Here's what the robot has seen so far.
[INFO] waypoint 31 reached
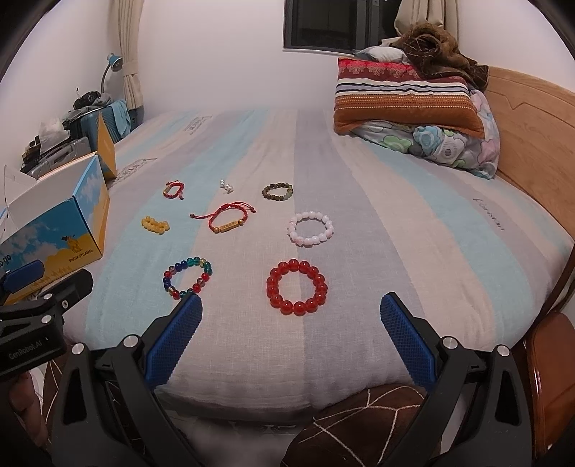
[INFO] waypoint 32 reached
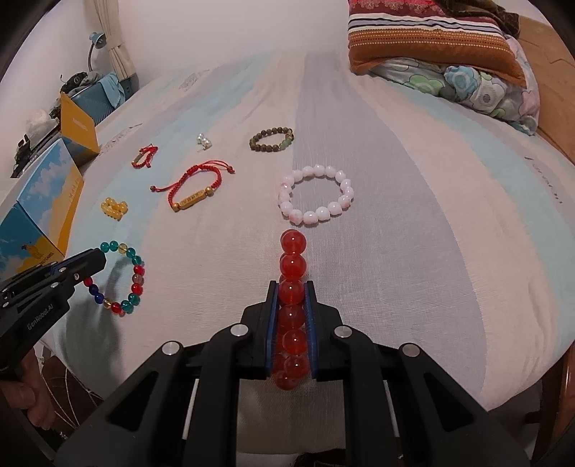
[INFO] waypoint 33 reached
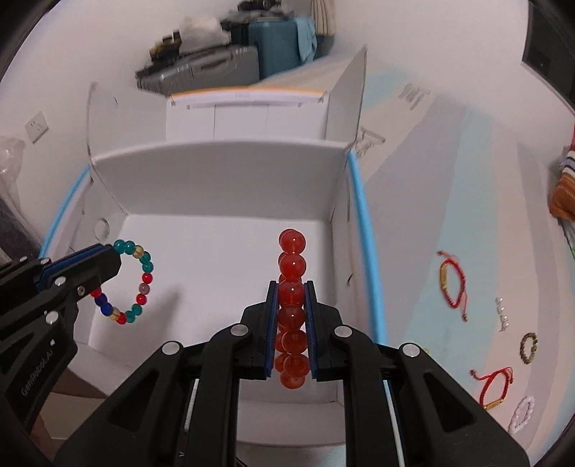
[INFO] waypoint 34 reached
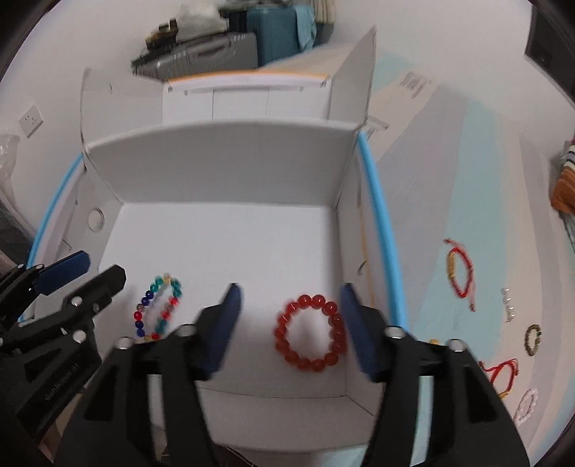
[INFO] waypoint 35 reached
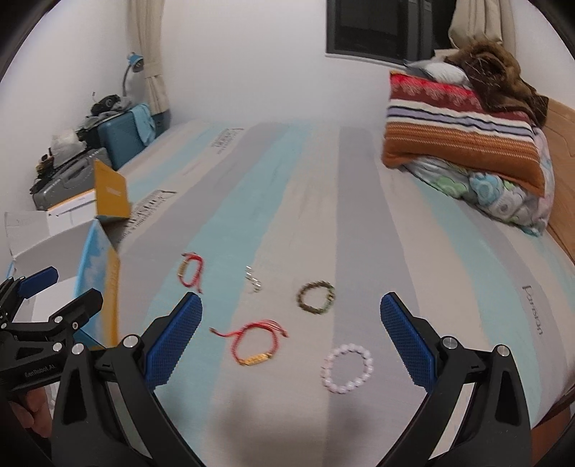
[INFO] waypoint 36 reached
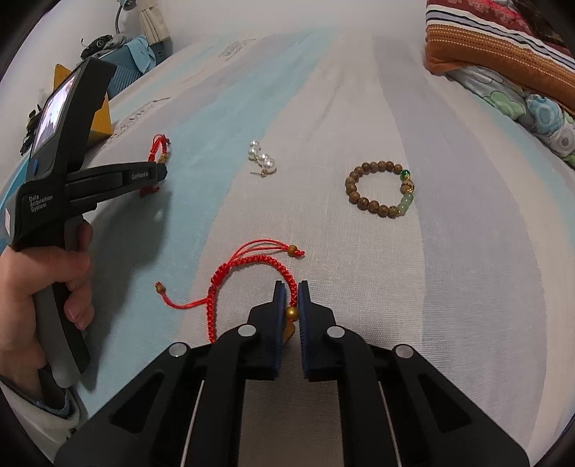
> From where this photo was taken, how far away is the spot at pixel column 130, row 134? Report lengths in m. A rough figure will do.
0.29 m.
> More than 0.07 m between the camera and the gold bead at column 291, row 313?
Yep.
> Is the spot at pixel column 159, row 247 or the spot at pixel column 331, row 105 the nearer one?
The spot at pixel column 159, row 247.
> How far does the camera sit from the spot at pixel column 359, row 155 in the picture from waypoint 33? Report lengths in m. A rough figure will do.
0.40 m.
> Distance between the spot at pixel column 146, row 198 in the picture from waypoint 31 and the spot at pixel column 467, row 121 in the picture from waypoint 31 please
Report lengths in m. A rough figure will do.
1.03 m.
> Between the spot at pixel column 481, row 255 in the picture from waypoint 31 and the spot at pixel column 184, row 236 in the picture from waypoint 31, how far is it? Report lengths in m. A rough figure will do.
0.50 m.
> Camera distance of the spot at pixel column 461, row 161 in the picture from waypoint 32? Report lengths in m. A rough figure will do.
0.24 m.
